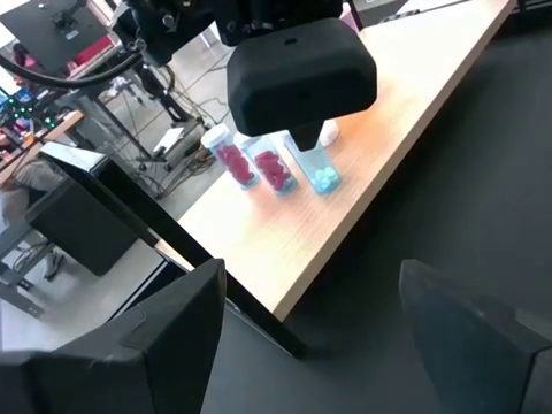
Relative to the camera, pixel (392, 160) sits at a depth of 283 mm.
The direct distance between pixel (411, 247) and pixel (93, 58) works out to 3183 mm.
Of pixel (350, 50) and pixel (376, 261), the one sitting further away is pixel (376, 261).
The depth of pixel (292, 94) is 149 mm.
